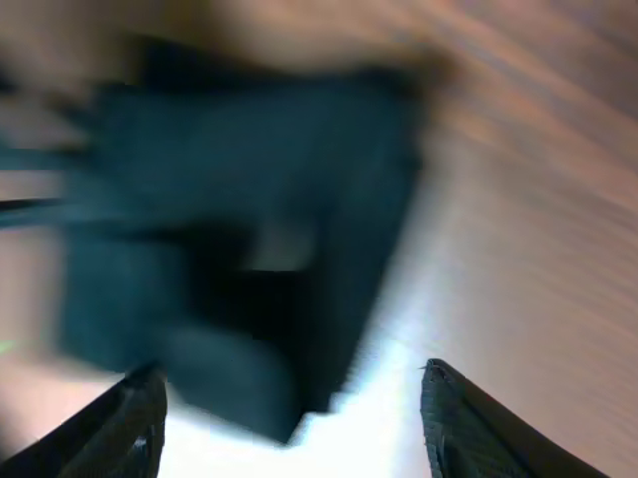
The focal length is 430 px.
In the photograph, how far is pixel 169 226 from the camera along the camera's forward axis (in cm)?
22.8

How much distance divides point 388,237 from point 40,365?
0.941ft

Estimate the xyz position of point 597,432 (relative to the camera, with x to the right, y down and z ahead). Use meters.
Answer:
(0.123, 0.086, 0.199)

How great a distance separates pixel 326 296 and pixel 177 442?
0.159 metres

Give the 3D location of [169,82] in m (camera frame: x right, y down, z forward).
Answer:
(-0.084, -0.087, 0.235)

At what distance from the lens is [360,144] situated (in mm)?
208

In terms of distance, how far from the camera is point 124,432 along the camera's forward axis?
0.071m

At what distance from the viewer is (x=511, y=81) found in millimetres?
186

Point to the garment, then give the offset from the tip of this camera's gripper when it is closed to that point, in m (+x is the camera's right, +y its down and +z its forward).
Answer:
(242, 227), offset (-0.034, -0.040, 0.129)

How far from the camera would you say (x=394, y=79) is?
20.1 centimetres

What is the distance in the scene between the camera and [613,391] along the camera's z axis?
0.636ft

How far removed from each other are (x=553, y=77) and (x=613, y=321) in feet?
0.346

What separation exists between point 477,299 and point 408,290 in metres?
0.032

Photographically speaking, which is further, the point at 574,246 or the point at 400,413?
the point at 400,413

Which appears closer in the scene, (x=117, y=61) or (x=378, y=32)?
(x=378, y=32)

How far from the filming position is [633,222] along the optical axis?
0.181 m

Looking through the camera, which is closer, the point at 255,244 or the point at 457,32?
the point at 457,32

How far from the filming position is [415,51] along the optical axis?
0.196m
